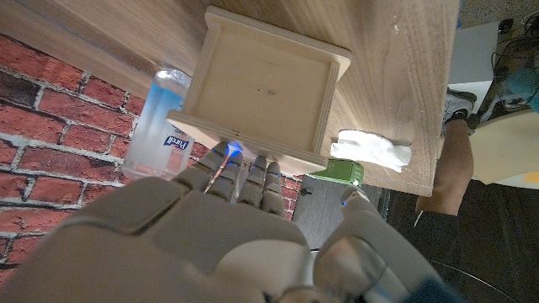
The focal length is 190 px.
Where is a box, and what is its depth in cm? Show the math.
Position in the image: (267, 84)
Opposite edges: (196, 71), (327, 115)
Size in the image = sqrt((327 - 196)^2 + (115 - 71)^2) = 138 px
Real size: about 11.1 cm
Distance from the camera = focal length * real size / size in the image = 190 * 11.1 / 138 = 15.3 cm
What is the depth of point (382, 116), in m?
0.273
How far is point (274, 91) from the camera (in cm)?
15.3
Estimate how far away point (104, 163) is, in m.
0.556
